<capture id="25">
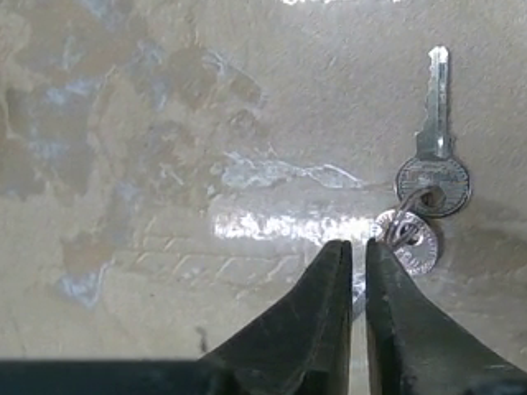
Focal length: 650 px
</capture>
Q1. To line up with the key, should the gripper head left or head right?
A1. right

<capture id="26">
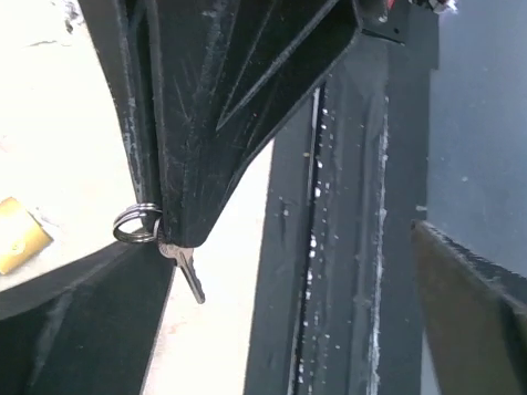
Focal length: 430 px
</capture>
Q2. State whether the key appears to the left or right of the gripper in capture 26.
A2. left

